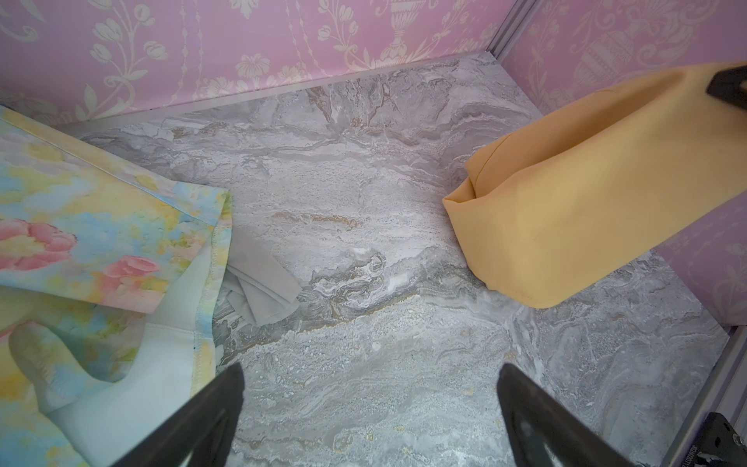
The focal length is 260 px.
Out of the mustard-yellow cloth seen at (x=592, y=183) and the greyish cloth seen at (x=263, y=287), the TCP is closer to the greyish cloth.
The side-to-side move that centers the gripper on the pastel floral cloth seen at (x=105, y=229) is 0.221 meters to the left.
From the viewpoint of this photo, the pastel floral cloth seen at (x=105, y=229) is 0.221 meters away.
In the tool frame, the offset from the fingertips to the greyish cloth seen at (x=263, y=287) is 0.117 meters to the left, 0.097 meters down and 0.174 meters forward.
